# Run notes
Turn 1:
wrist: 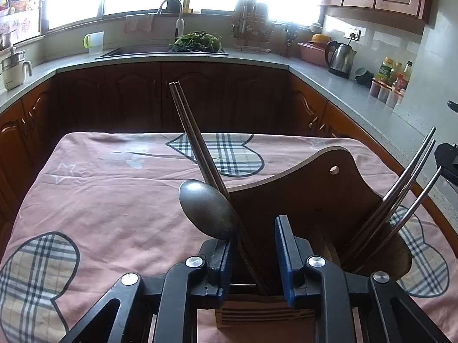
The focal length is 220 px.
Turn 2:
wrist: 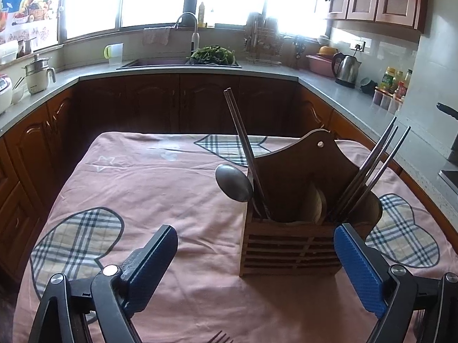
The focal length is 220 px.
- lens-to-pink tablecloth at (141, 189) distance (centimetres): 35.6
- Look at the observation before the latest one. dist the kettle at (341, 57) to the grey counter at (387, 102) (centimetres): 48.8
